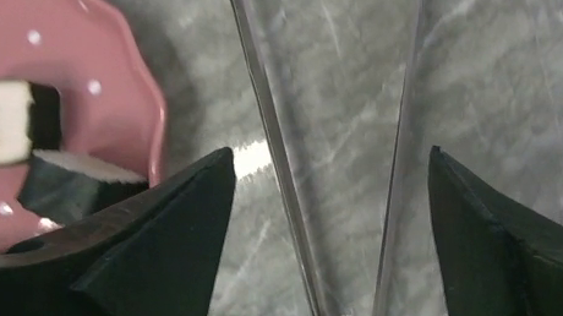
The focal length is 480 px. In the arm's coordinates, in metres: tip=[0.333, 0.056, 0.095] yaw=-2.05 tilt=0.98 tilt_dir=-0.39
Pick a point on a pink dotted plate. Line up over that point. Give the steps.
Pink dotted plate: pixel (20, 20)
Where the gripper would land: (360, 158)
Error right in the image ≈ -0.178 m
Error up in the image ≈ 0.071 m
Image right, in the arm's axes = (cos(yaw), sin(yaw)) = (cos(-2.05), sin(-2.05)) = (-0.461, -0.887)
Image up, in the arm's axes = (-sin(yaw), cos(yaw)) = (0.887, -0.461)
Move = error right × image right + error up × image up = -0.178 × (-0.461, -0.887) + 0.071 × (0.887, -0.461) = (0.145, 0.125) m
New position = tip + move = (0.333, 0.056) + (0.145, 0.125) = (0.478, 0.181) m
Distance to move = √(0.145² + 0.125²) = 0.191 m
Already lined up (within 0.02 m)? 0.191 ≥ 0.02, so no
